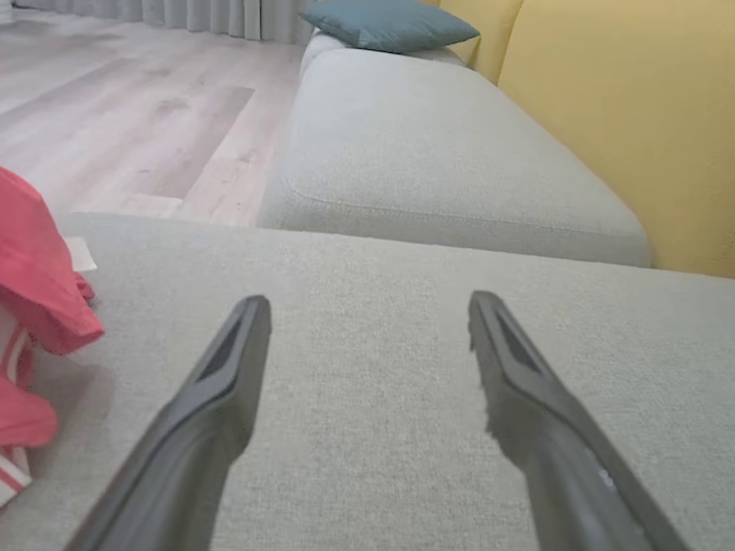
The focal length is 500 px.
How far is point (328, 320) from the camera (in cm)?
35.8
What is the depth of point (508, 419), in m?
0.082
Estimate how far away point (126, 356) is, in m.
0.307
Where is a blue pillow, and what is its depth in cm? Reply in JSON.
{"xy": [392, 25], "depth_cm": 159.7}
